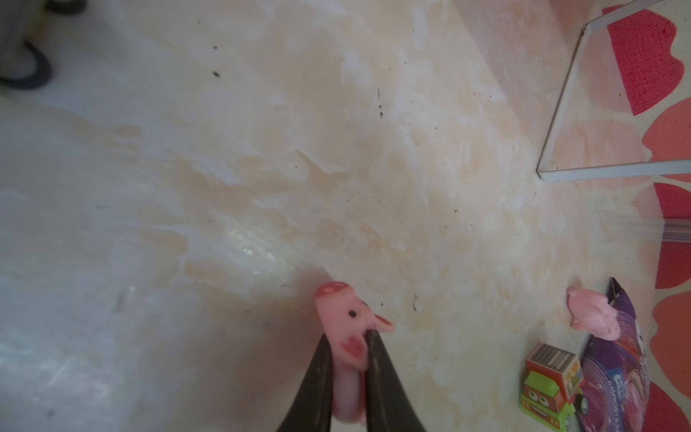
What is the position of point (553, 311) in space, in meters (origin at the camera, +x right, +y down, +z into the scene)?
(0.197, 0.095, 0.232)

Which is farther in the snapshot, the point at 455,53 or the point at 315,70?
the point at 455,53

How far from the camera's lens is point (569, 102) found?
0.836 feet

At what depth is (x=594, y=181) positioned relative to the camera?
0.946 feet

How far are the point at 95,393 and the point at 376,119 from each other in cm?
14.6

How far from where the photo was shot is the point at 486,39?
18.0 cm

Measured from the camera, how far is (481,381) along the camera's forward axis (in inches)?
6.83

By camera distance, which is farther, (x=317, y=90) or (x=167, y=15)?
(x=317, y=90)

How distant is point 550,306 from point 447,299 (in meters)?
0.15

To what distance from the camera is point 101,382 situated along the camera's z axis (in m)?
0.08

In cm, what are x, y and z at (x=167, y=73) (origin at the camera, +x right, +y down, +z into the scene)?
(-6.3, -4.3, 8.4)

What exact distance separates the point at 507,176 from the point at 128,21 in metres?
0.23

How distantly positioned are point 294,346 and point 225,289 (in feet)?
0.13

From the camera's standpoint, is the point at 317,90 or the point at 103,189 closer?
the point at 103,189

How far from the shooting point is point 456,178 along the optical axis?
16.2 centimetres

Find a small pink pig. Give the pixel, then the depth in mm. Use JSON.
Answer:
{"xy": [346, 318], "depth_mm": 91}

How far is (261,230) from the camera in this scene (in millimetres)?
100

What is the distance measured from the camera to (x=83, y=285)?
74 mm
